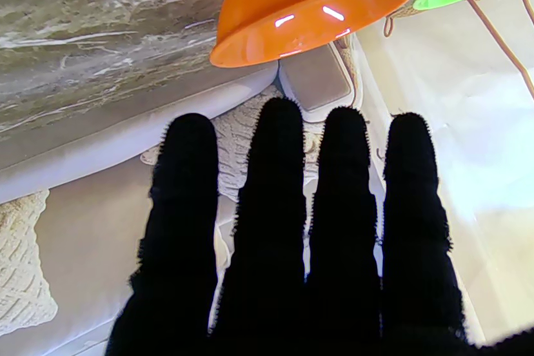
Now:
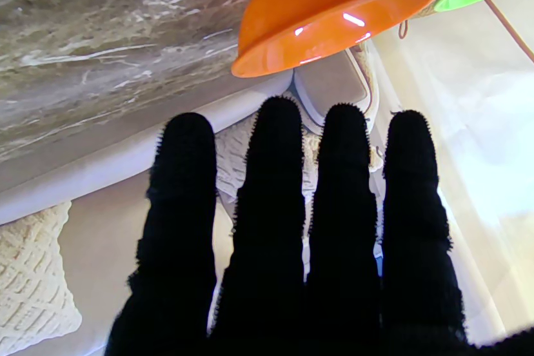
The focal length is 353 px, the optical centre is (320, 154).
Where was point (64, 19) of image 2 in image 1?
[40, 2]
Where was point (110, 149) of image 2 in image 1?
[90, 138]
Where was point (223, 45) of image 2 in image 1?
[205, 35]
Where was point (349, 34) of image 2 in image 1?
[329, 28]
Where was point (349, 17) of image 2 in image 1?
[329, 10]
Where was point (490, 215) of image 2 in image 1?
[468, 212]
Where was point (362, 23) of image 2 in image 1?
[342, 17]
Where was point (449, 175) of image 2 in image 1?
hidden
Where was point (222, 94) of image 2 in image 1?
[206, 86]
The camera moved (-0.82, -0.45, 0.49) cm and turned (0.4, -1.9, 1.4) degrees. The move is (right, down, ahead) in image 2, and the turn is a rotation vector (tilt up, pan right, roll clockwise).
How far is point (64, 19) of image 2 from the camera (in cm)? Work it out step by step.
Same point in image 1: (40, 2)
Lens distortion: small
With the camera's turn undone = (40, 2) rotated by (-0.4, 1.9, -1.4) degrees = (56, 15)
Shift in x = 56 - 64 = -8 px, too small to triangulate
Depth by eye ~ 18.4 cm
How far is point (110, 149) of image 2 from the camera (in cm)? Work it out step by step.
Same point in image 1: (90, 138)
Lens distortion: small
With the camera's turn undone = (90, 138) rotated by (-0.4, 1.9, -1.4) degrees = (106, 146)
Shift in x = 106 - 110 = -4 px, too small to triangulate
Depth by eye ~ 49.5 cm
